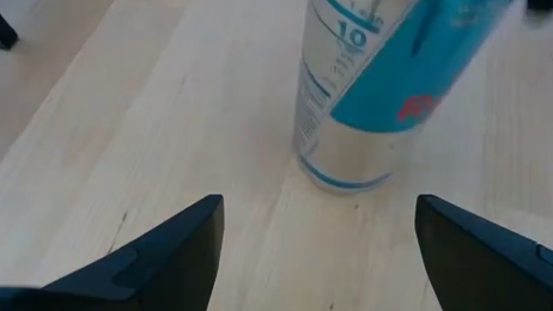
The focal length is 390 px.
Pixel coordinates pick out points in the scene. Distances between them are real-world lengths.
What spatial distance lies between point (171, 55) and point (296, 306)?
152 millimetres

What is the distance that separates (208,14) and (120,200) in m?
0.12

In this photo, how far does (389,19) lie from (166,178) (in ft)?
0.44

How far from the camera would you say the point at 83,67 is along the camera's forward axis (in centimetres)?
22.0

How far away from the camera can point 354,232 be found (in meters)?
0.18

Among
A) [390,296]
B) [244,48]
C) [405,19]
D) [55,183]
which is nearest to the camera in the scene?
[405,19]

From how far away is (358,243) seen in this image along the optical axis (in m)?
0.18

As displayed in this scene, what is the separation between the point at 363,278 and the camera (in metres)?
0.17

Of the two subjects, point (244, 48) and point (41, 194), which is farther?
point (244, 48)

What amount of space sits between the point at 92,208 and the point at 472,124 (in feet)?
0.64

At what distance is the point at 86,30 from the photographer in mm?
232

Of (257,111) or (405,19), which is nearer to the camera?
(405,19)

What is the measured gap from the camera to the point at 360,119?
0.13 metres

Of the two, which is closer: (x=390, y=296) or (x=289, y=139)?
(x=390, y=296)

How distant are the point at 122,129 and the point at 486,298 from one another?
18.0 centimetres

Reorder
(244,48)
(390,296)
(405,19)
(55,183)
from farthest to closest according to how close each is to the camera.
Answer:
(244,48), (55,183), (390,296), (405,19)

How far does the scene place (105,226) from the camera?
18.0 cm

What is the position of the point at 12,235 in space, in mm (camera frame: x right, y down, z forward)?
(-120, 36, 178)

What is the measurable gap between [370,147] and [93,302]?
0.11 m

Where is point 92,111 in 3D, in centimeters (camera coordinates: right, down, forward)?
(-9.8, -2.3, 20.7)

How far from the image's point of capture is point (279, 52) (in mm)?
225

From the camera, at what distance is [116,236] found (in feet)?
0.58

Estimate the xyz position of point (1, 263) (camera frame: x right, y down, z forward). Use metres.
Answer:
(-0.121, 0.048, 0.173)
